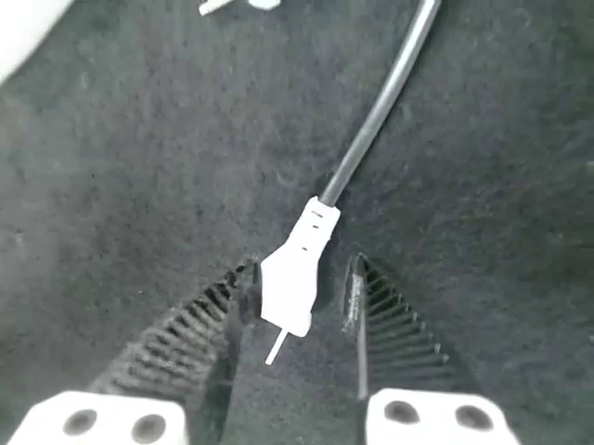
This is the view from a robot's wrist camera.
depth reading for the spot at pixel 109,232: 14 cm
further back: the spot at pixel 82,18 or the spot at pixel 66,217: the spot at pixel 66,217
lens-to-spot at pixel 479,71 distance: 11 cm
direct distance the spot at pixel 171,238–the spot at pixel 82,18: 7 cm
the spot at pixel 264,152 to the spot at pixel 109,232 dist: 6 cm
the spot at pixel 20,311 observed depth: 16 cm
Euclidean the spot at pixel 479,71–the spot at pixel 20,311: 17 cm
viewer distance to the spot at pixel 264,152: 12 cm
